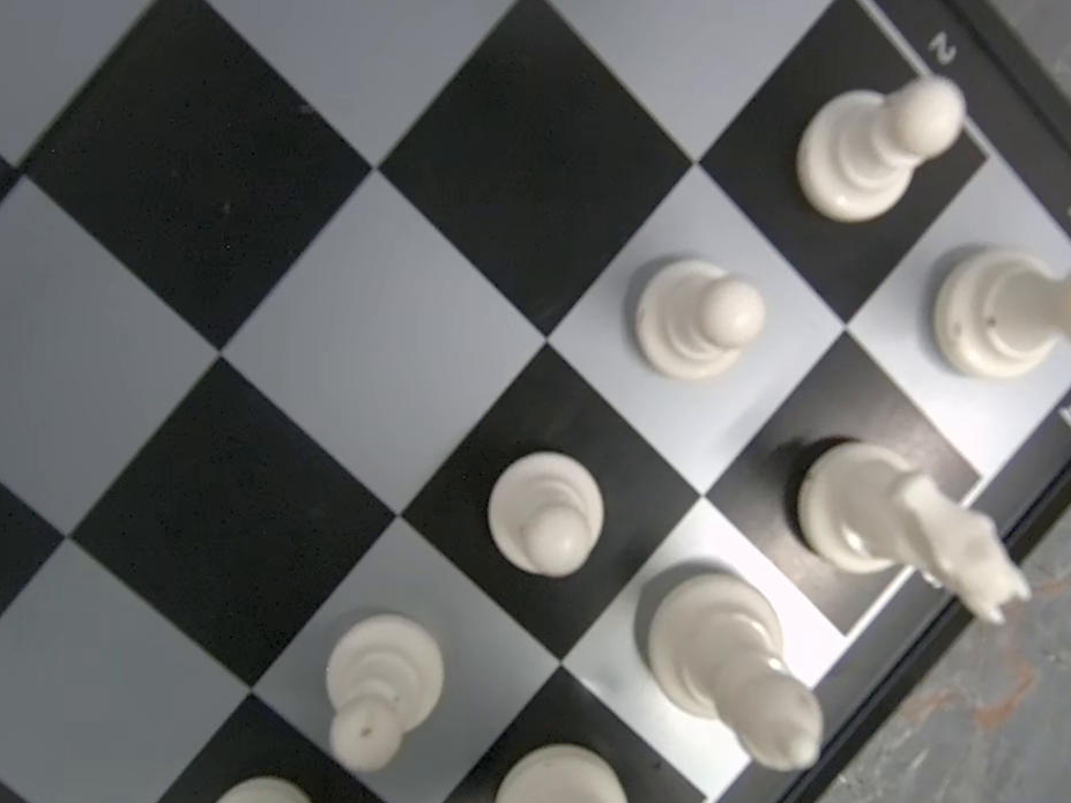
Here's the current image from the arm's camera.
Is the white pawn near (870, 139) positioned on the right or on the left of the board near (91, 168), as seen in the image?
Right
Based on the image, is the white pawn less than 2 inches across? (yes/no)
Yes
